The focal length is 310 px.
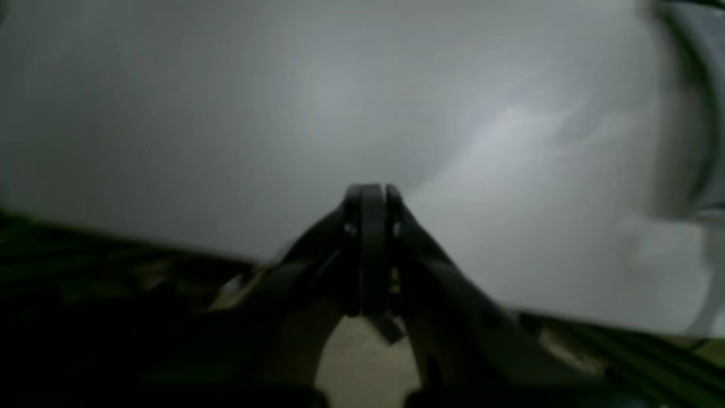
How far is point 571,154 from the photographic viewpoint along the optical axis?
0.200m

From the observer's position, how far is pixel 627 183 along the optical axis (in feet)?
0.641

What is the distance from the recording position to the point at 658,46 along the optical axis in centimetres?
19.6

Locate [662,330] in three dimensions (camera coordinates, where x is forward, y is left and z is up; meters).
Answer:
(0.193, -0.188, -0.078)

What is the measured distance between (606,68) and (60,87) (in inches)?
15.78

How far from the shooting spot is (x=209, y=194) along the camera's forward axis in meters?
0.225

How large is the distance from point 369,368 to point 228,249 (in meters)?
0.901

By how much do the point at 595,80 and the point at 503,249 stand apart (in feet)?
0.411

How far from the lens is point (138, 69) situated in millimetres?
235

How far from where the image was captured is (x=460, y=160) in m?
0.207

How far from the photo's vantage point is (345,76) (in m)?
0.218

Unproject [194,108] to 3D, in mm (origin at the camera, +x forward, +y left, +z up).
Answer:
(229, 130, 74)

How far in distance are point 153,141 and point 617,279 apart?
33.7cm

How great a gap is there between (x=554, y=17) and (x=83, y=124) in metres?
0.353

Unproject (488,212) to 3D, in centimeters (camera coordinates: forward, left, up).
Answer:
(20.4, -7.9, -0.3)

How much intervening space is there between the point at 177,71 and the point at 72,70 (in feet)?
0.292

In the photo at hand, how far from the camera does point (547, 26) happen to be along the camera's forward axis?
0.204m

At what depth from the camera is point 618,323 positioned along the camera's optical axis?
195 millimetres
